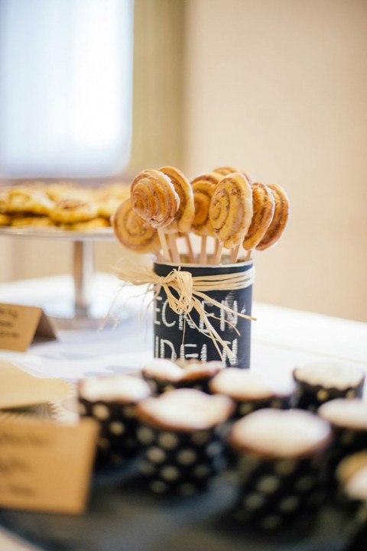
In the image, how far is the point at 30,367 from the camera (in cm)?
91

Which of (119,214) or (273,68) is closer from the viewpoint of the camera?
(119,214)

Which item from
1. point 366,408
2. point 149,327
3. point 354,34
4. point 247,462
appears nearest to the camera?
point 247,462

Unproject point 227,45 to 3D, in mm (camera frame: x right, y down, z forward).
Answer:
(250, -1309, 3184)

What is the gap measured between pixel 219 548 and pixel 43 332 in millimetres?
723

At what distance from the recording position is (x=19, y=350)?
38.9 inches

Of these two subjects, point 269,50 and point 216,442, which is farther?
point 269,50

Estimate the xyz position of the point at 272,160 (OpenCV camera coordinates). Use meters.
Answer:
(0.49, -0.63, 3.08)

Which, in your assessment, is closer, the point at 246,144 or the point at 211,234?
the point at 211,234

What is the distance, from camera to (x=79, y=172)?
3494 mm

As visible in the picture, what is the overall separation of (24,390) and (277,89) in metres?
2.70

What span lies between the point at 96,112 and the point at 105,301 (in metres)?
2.29

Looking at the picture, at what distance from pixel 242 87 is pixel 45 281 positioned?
1.93 meters

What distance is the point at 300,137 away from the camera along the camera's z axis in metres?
2.95

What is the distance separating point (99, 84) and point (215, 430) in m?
3.27

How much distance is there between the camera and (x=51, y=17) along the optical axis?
333cm

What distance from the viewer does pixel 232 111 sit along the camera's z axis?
127 inches

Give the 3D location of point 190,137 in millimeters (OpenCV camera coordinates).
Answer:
(44, -841, 3402)

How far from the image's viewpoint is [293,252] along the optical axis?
307cm

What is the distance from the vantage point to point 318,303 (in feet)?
9.87

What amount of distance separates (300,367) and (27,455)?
0.30 meters

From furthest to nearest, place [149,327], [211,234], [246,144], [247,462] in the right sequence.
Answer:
1. [246,144]
2. [149,327]
3. [211,234]
4. [247,462]

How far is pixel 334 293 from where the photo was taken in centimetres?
295
